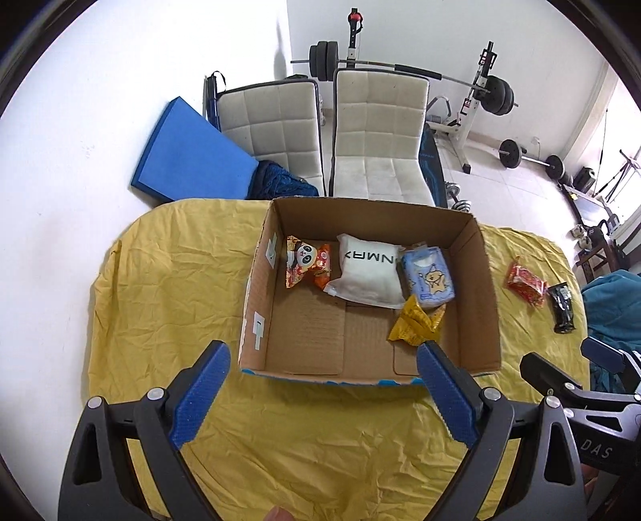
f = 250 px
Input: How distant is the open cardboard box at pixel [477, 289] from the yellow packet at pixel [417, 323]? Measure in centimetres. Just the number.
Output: 11.4
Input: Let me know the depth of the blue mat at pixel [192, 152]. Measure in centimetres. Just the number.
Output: 56.4
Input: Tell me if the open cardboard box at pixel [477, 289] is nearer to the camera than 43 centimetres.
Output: Yes.
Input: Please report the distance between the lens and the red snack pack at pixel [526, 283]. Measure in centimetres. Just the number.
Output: 38.0
